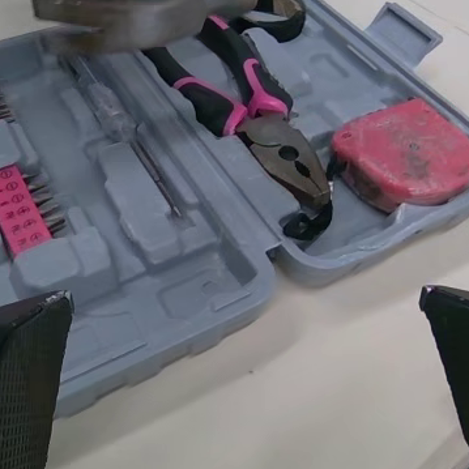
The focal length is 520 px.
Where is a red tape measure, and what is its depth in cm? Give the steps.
Location: (404, 160)
Edge pixels: (343, 179), (468, 136)
Span in pixels = sqrt((468 - 343)^2 + (179 - 136)^2) = 132 px
True span: about 6.0 cm
Distance = focal length * true span / span in pixels = 520 * 6.0 / 132 = 23.6 cm
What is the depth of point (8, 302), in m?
0.20
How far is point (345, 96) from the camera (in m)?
0.26
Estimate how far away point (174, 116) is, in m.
0.25
